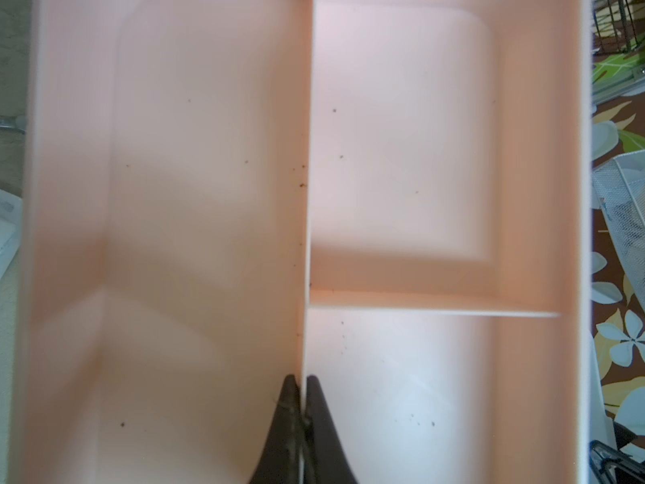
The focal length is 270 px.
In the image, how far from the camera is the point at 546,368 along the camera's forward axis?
93 mm

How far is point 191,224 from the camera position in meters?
0.09

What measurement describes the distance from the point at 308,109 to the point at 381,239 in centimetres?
4.9

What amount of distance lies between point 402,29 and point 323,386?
0.12 m

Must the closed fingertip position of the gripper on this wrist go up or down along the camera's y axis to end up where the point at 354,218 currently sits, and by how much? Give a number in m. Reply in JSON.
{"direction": "up", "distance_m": 0.057}

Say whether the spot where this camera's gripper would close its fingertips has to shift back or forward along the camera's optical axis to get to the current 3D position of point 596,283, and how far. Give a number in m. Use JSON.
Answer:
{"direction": "forward", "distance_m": 0.530}

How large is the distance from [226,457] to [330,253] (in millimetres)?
79

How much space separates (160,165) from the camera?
9.0 cm

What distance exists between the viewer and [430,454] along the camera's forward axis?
0.336ft

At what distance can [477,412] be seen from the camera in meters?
0.10

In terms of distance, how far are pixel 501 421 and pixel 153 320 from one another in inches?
5.10

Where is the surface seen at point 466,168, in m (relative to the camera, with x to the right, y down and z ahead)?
(0.050, -0.024, 0.100)

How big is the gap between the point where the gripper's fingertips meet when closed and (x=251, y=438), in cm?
2.6

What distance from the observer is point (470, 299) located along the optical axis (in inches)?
3.85

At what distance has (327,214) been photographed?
0.319 ft

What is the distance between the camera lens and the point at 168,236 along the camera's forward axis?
92mm

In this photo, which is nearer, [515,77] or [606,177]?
[515,77]

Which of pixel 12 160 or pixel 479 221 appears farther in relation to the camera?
pixel 12 160

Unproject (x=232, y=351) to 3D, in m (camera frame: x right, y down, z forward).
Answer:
(-0.033, 0.037, 0.096)

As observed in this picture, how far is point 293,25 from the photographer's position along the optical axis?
9.2 centimetres

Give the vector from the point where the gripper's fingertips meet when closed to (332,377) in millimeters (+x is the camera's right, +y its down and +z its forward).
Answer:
(11, -4, 4)

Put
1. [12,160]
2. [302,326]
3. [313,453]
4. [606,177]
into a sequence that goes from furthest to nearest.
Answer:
[606,177] > [12,160] > [302,326] > [313,453]

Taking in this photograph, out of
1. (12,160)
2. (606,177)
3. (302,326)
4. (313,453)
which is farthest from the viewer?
(606,177)

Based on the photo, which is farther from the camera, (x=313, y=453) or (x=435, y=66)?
(x=435, y=66)

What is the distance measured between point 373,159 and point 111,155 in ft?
0.30

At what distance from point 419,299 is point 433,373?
28 millimetres

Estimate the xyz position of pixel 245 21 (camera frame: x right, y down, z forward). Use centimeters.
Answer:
(-2.7, -7.1, 9.0)
